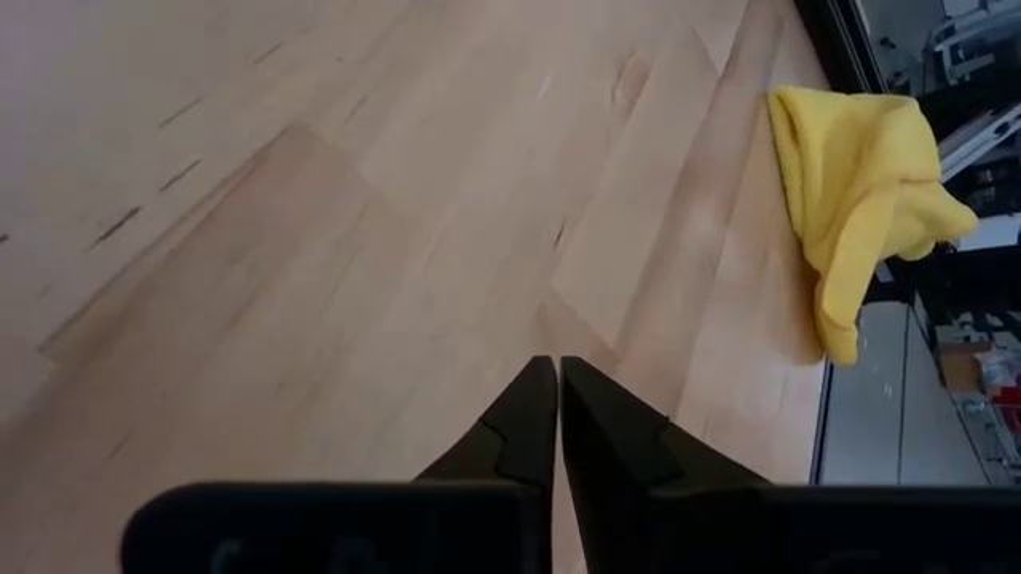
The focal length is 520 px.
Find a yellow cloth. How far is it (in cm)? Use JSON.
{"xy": [873, 209], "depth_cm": 31.3}
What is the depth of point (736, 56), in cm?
30.8
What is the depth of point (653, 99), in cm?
24.1
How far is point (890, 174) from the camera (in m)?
0.313
